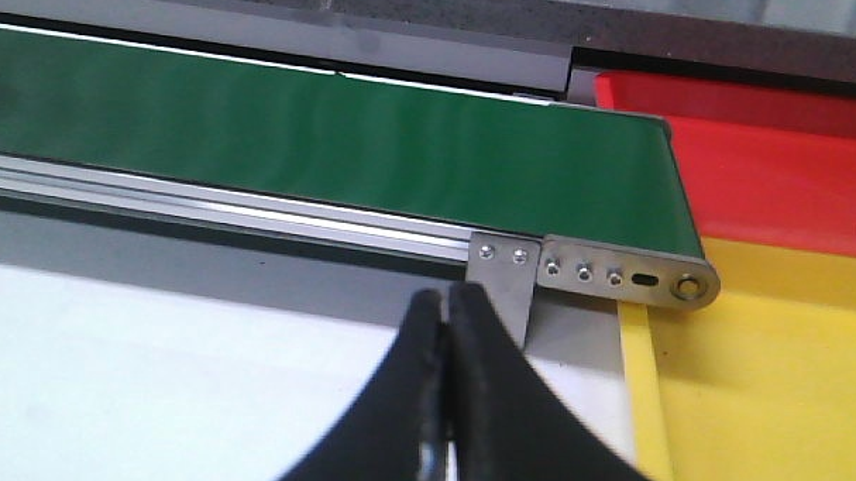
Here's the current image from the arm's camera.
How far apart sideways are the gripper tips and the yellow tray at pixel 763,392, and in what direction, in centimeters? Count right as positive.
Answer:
+15.1
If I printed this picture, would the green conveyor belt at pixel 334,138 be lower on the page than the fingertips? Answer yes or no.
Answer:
No.
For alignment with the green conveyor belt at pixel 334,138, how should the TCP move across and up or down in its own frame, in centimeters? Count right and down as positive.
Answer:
(-6.5, +5.9)
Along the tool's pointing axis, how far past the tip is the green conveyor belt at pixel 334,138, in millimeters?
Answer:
268
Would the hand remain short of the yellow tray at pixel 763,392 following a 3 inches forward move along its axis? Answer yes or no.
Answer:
Yes.
